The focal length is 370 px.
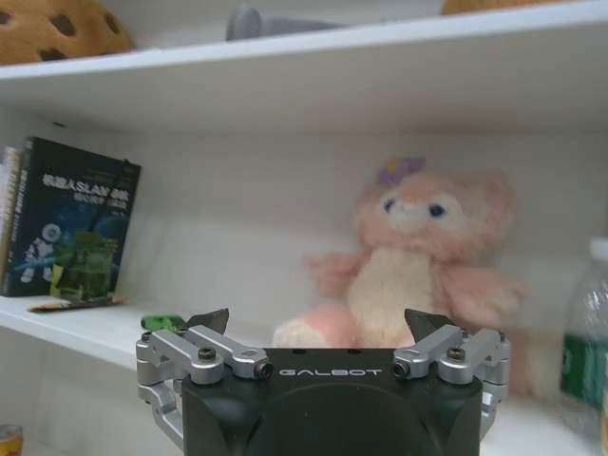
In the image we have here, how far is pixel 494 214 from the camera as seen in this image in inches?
16.74

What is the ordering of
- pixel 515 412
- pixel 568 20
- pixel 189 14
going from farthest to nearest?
pixel 189 14 → pixel 515 412 → pixel 568 20

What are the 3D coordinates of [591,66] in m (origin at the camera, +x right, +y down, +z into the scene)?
(0.254, -0.143, 0.322)

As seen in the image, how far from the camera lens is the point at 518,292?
0.363m

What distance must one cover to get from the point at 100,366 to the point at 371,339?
0.606 meters

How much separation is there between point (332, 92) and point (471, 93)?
15.1cm

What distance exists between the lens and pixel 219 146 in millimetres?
670

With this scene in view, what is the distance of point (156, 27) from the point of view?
0.746 metres

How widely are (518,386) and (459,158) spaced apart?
294 millimetres

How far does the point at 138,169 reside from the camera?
73.1cm

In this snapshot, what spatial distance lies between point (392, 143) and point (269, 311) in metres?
0.325

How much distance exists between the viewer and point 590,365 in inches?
12.73

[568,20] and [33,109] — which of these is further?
[33,109]

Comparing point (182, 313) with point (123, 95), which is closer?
point (123, 95)

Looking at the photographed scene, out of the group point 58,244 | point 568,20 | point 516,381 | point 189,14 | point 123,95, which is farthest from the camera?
point 189,14

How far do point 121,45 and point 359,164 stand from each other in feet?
1.743

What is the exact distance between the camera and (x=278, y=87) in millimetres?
444

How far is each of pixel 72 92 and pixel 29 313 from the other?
0.326 m

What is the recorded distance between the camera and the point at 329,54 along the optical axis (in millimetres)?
355

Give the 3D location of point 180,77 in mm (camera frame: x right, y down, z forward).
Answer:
(-144, -186, 449)

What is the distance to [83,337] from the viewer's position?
0.437 m

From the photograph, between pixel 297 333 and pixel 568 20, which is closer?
pixel 568 20

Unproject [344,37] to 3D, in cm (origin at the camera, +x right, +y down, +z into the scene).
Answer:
(4.1, -17.7, 33.9)
